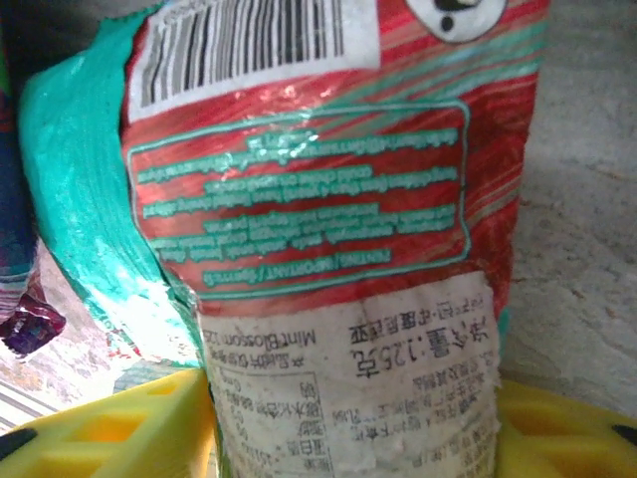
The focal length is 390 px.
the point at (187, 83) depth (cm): 5.6
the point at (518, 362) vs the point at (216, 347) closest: point at (216, 347)
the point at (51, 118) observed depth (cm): 7.3
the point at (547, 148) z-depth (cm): 6.7
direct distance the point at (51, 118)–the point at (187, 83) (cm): 3.6
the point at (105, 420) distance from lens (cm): 7.1
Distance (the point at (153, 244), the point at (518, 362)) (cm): 8.0
